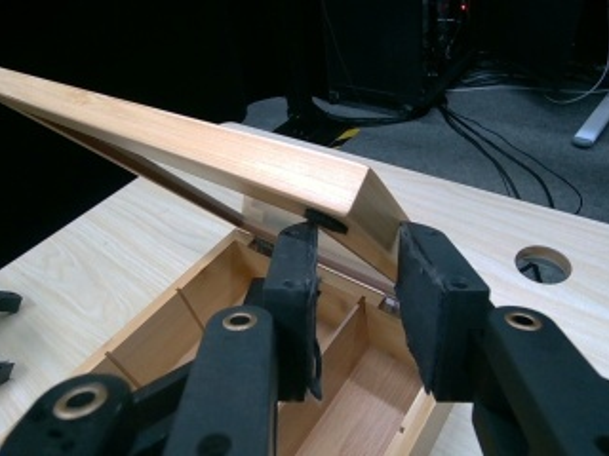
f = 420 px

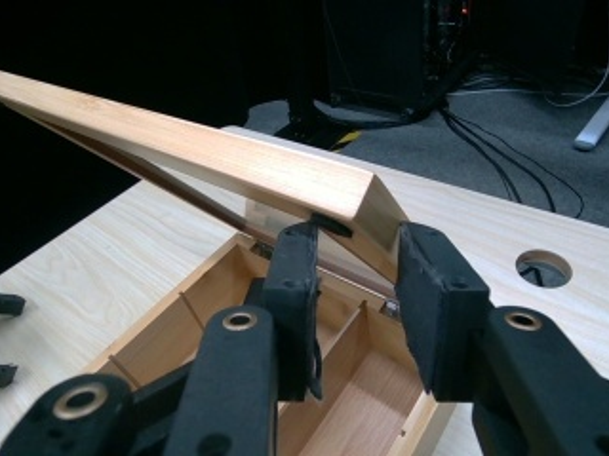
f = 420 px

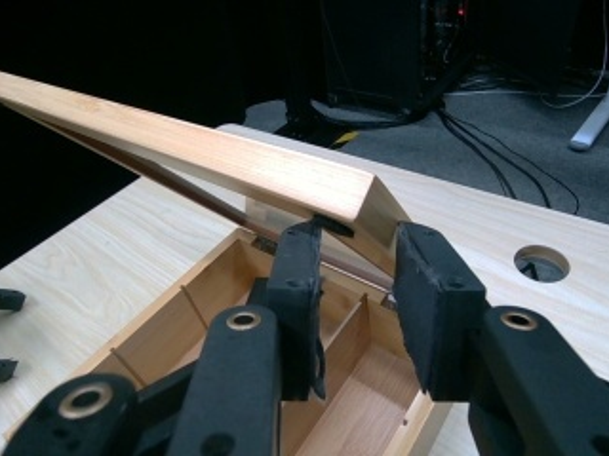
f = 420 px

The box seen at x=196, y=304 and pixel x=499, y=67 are 201.4 cm apart.
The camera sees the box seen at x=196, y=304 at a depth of 37.1 cm.
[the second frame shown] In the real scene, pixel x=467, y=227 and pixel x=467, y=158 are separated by 115.7 cm, point to point.
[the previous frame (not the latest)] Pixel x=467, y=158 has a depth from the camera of 149.5 cm.
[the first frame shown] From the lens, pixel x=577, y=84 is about 171.1 cm away.
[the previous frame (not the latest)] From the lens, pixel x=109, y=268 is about 51.0 cm away.
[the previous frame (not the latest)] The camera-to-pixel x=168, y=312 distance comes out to 34.6 cm.
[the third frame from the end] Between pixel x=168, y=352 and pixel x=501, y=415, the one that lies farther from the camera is pixel x=168, y=352.
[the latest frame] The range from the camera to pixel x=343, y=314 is 35.0 cm.
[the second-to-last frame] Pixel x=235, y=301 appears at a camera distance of 40.7 cm.
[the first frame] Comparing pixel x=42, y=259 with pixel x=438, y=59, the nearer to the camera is pixel x=42, y=259.
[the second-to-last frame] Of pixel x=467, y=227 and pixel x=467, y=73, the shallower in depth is pixel x=467, y=227.
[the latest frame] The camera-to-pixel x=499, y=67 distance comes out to 190.1 cm.
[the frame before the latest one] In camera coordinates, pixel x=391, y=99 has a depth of 178.2 cm.
